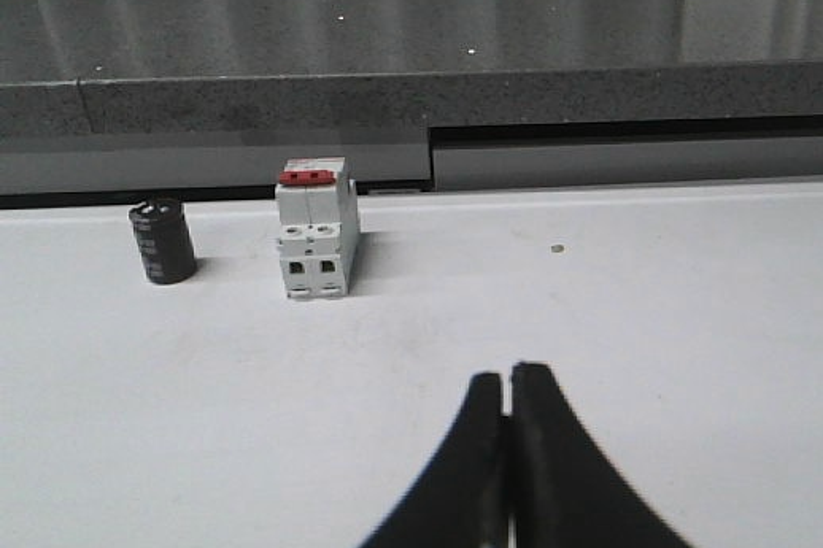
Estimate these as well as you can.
If a scanner swept across the photo starting from its left edge, which would it reach first, the breaker or the black cylinder at (161, 232)?
The black cylinder.
If the breaker and the black cylinder at (161, 232) are sorted by x with reverse=False, which ends up last, the black cylinder at (161, 232) or the breaker?
The breaker.
